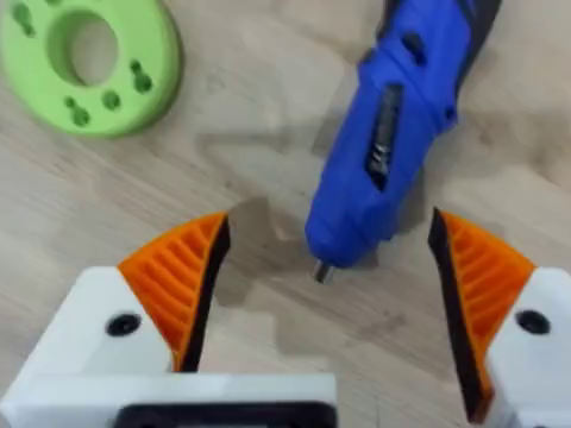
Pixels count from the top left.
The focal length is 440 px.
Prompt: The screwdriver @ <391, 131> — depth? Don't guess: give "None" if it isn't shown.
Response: 0.209 m

